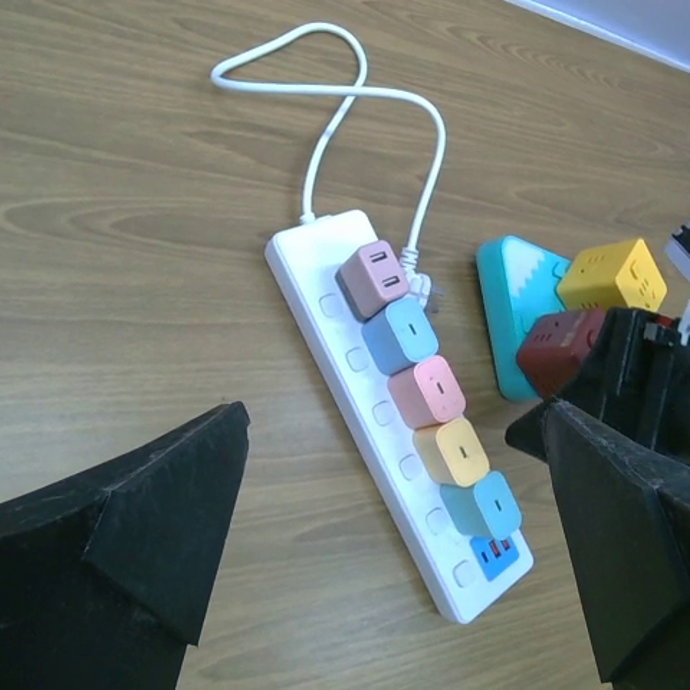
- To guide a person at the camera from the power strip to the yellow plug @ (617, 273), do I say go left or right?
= right
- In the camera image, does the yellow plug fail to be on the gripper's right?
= no
